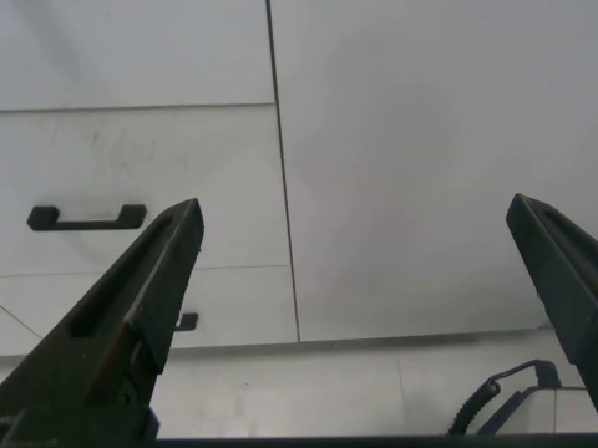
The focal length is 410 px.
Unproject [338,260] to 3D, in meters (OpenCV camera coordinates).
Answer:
(0.046, 0.043, 0.475)

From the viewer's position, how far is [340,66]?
0.29 m

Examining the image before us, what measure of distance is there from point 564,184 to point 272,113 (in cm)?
29.3

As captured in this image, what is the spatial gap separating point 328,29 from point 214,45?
7.6 centimetres

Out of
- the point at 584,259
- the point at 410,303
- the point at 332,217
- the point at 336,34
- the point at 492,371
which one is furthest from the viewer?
the point at 492,371

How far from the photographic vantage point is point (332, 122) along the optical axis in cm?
32.5

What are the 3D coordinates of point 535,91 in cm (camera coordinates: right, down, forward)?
(18.3, -10.3, 30.3)

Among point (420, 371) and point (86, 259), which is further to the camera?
point (420, 371)

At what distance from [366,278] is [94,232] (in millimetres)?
308

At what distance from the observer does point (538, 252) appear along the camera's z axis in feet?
0.35

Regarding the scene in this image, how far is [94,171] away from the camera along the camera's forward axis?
14.29 inches

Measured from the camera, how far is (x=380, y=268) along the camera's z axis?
489mm

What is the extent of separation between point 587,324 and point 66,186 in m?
0.40

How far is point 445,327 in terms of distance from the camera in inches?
24.47

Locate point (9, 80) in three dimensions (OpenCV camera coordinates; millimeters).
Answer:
(-200, -100, 298)

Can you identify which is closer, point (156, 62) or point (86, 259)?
point (156, 62)

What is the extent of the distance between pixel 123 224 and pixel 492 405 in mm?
634

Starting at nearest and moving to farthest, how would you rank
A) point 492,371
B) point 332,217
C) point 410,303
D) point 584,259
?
point 584,259
point 332,217
point 410,303
point 492,371

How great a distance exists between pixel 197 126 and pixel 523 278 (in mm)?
447

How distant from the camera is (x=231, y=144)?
0.34 meters

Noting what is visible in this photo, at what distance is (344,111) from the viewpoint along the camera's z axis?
31.6cm

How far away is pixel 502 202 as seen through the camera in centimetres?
40.1

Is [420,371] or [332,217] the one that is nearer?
[332,217]
